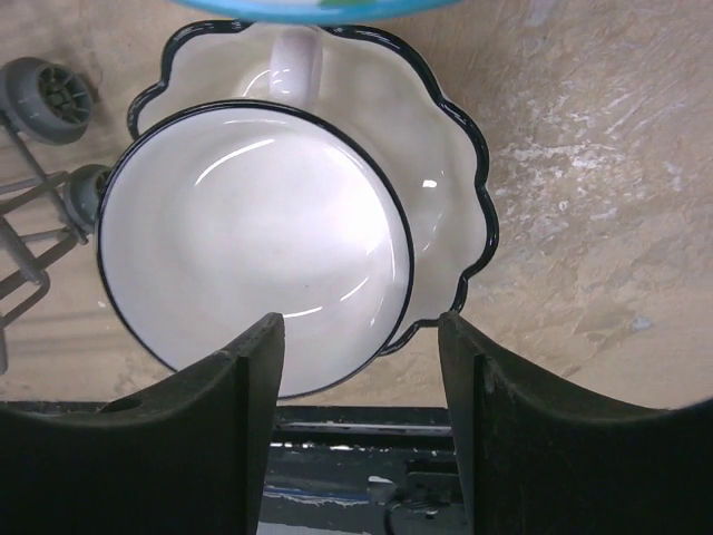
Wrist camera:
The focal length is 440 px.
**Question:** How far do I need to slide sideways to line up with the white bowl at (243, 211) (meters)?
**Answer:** left 0.041

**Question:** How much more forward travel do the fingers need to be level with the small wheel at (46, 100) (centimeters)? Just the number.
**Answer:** 8.8

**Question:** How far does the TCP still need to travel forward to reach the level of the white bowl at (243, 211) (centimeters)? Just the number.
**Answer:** 3.3

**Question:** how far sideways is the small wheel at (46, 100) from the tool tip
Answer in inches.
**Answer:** left 5.2

